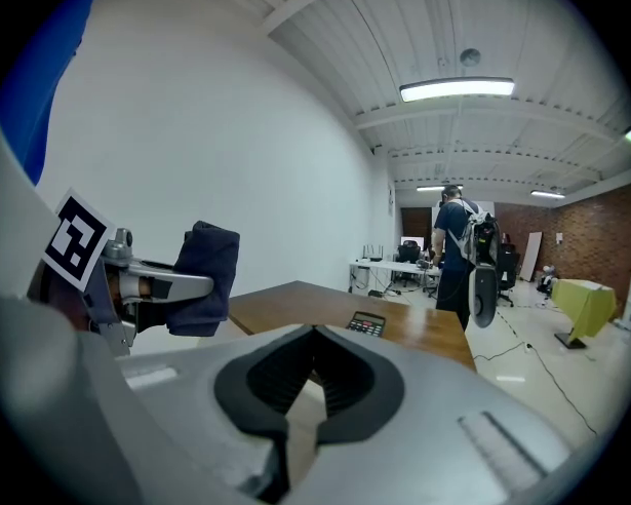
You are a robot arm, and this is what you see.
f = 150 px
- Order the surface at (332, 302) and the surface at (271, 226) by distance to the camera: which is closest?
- The surface at (332, 302)
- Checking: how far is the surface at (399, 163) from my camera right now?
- 2.93m
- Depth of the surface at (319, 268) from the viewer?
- 1.42m
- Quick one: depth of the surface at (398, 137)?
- 2.25m
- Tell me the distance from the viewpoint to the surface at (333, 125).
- 1.50m
